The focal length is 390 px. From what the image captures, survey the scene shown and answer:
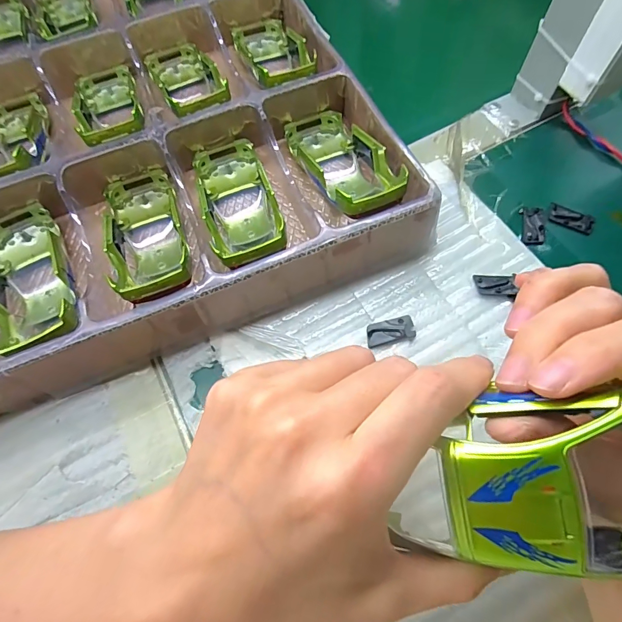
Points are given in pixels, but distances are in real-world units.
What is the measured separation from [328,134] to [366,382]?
0.29m

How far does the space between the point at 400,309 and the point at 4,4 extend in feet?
1.78

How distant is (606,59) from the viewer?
0.28m

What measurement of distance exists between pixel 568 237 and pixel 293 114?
9.58 inches

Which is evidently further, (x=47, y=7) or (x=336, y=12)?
(x=336, y=12)

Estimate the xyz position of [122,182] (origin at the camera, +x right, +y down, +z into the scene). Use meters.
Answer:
(-0.157, -0.107, 0.326)

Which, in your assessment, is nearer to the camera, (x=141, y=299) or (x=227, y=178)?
(x=141, y=299)

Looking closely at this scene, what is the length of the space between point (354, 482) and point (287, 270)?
0.573ft

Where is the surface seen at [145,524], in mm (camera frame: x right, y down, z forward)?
(-56, 72, 132)

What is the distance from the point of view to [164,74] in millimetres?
394

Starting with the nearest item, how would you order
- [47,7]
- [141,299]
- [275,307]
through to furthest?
1. [141,299]
2. [275,307]
3. [47,7]

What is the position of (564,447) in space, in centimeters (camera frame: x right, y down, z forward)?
(6.5, 3.5, 10.1)

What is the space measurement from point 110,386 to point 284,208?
7.38 inches

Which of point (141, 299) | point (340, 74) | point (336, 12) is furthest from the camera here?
point (336, 12)

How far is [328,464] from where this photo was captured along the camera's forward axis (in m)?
0.10

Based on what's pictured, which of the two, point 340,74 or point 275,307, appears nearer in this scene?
point 275,307

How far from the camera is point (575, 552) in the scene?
0.10 metres

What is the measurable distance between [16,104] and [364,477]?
48.0 centimetres

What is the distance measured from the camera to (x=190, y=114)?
31.8 cm

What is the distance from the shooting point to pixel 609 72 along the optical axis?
0.926ft

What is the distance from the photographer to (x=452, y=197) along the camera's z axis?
0.32 m

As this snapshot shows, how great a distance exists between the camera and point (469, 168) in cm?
33.2

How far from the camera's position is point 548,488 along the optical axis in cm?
10.1
